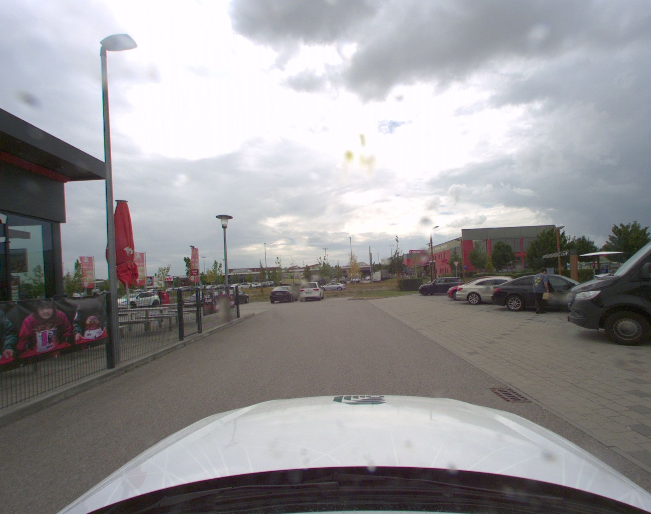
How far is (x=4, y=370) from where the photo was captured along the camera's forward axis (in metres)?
3.86

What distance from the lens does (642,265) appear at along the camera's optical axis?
5.51m

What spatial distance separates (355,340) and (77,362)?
5623 millimetres

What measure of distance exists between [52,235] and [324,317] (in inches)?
426

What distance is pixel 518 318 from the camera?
32.0 ft

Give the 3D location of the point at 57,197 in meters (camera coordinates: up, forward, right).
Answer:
(2.22, 13.41, -10.32)

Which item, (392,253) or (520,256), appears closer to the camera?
(392,253)

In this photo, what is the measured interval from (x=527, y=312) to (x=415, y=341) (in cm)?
661

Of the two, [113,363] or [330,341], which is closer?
[113,363]

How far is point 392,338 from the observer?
25.3 ft

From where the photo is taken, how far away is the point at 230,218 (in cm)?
1306

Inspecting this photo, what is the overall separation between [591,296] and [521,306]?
609 centimetres

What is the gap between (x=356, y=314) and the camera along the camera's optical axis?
45.3 ft

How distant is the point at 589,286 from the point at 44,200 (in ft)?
57.5

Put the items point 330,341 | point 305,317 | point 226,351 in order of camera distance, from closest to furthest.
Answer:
point 226,351 → point 330,341 → point 305,317

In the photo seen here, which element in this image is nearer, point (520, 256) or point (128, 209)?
point (128, 209)

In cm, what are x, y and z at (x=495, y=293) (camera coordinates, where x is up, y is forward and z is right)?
(-153, 1245, 718)

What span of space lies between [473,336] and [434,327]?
1.66 m

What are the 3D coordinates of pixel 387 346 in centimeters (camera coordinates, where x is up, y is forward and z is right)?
(-199, 684, 142)

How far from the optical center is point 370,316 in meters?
12.7

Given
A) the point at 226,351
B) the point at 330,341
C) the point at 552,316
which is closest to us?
the point at 226,351

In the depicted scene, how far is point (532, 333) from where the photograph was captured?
7.32 meters

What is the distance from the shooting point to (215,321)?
1202 cm
